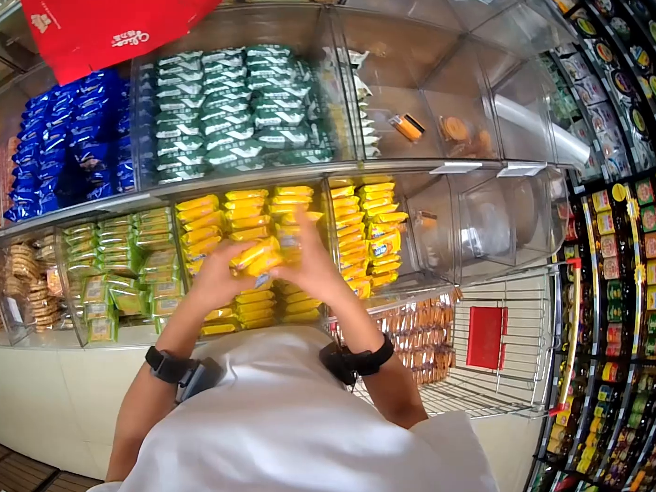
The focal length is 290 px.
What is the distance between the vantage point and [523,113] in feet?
1.899

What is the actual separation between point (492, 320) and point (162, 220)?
100.5cm

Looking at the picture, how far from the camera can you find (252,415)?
22.4 centimetres

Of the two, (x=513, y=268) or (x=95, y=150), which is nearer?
(x=95, y=150)

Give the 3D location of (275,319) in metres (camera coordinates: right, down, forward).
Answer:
(-0.105, 0.148, 0.559)

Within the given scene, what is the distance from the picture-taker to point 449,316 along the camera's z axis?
1001 millimetres

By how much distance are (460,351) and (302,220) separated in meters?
0.880

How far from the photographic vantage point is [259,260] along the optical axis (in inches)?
15.77

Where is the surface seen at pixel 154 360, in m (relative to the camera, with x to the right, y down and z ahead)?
(-0.204, 0.139, 0.277)

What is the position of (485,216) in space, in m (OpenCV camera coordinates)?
(0.520, -0.096, 0.840)

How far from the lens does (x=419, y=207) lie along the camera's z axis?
83.0 centimetres

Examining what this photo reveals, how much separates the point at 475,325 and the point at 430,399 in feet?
0.985

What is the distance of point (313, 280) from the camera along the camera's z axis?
0.375 metres

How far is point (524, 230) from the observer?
3.036 ft

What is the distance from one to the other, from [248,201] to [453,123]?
0.537 meters

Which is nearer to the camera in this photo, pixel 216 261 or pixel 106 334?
pixel 216 261

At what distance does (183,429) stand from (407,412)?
0.960 ft

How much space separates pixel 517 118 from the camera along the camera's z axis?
1.915 ft

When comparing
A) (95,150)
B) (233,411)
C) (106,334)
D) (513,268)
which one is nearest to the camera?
(233,411)

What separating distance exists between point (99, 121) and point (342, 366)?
21.36 inches

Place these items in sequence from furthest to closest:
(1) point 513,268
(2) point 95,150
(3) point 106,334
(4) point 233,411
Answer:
1. (1) point 513,268
2. (3) point 106,334
3. (2) point 95,150
4. (4) point 233,411

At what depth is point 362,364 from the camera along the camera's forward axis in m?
0.375

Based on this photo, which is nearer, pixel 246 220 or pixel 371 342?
pixel 371 342
